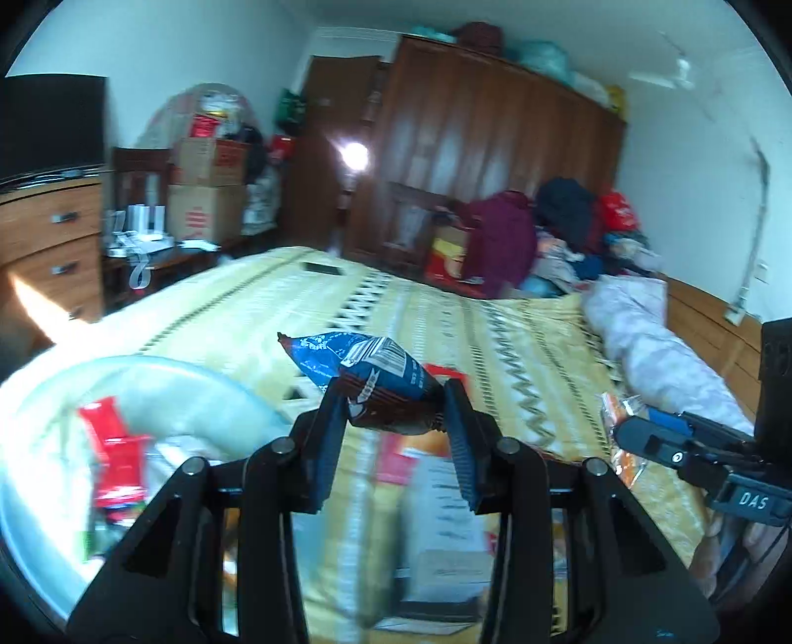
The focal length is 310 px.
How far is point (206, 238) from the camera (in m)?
1.305
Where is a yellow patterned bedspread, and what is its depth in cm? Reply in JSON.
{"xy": [532, 360], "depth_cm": 91.2}
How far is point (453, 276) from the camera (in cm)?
174.3
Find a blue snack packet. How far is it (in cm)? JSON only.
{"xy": [391, 394], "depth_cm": 10.9}
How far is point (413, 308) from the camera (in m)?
1.045
